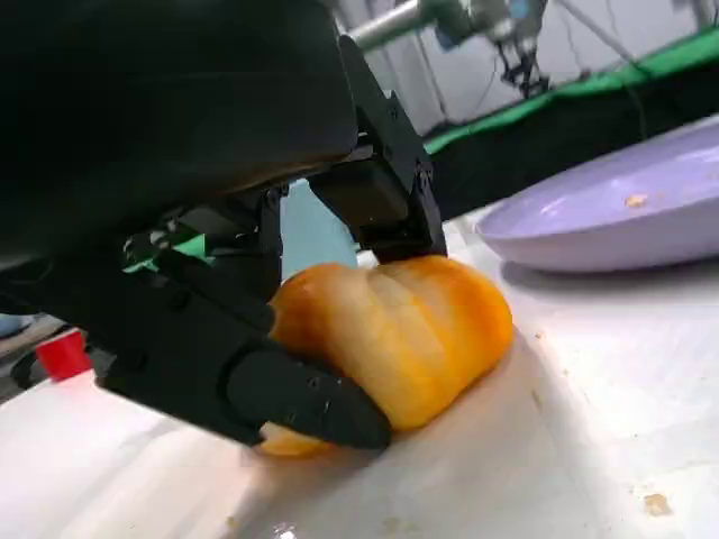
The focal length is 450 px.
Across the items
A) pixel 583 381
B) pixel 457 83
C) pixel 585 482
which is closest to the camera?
pixel 585 482

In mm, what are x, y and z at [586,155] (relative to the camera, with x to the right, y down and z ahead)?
(375, -197, 743)

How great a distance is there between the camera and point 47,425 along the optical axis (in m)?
0.33

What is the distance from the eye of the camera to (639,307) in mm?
144

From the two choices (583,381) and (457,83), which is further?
(457,83)

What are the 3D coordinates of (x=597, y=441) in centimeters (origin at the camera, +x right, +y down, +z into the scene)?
(5.0, 3.7, 9.4)

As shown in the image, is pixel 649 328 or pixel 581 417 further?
pixel 649 328

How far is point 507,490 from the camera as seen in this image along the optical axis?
91mm

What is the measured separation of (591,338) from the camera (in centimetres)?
13.7

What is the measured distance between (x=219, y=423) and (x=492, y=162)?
0.77m

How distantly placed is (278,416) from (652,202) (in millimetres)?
229

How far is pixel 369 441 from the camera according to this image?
11.7 cm

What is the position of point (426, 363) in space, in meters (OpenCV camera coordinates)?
(0.017, 0.026, 0.123)

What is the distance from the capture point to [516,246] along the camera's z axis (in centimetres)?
18.3

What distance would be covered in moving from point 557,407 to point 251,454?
10.4cm

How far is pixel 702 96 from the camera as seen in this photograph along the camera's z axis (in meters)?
0.69

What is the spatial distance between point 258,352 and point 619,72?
2.736ft

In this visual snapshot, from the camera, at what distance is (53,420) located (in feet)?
1.11

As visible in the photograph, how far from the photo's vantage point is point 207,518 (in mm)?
126

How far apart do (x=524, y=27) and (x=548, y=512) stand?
4.254 ft

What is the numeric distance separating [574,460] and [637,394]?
0.03 metres

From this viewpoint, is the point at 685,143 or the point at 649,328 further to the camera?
the point at 685,143

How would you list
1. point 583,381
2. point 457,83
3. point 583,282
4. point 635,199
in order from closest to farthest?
point 583,381 < point 583,282 < point 635,199 < point 457,83
